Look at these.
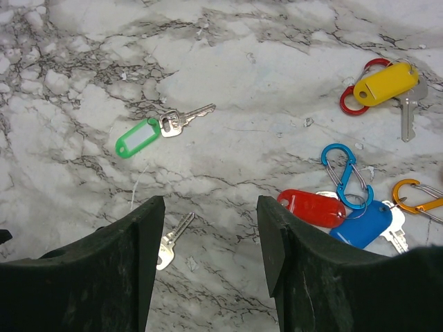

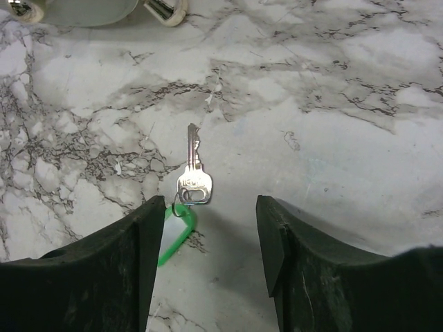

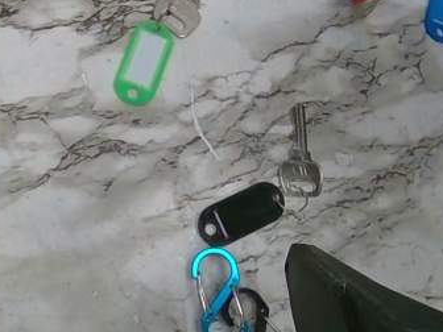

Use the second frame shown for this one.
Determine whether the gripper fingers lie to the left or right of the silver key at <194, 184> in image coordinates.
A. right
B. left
A. right
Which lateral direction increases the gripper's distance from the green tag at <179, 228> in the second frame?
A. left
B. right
B. right
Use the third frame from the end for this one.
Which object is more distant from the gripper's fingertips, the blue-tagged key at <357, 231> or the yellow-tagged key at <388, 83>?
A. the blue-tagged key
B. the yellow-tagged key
B. the yellow-tagged key
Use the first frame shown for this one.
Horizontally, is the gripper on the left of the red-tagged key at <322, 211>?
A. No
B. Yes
B. Yes
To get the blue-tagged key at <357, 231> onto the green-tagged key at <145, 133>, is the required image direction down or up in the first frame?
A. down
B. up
B. up
